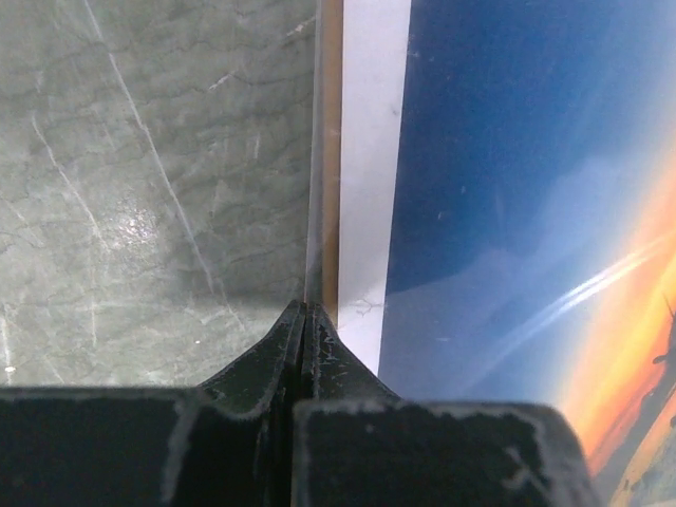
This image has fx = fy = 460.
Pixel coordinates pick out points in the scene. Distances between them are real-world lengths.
Measure the spot at [360, 127] to the spot at [492, 43], straight line. No need to be exact. about 4 centimeters
Find the depth of the spot at [268, 94]. No need to be exact. about 11 centimeters
Report the depth value at the spot at [283, 147]. No need to be exact. about 12 centimeters
Report the depth value at the spot at [58, 252]. No need to be exact. about 12 centimeters
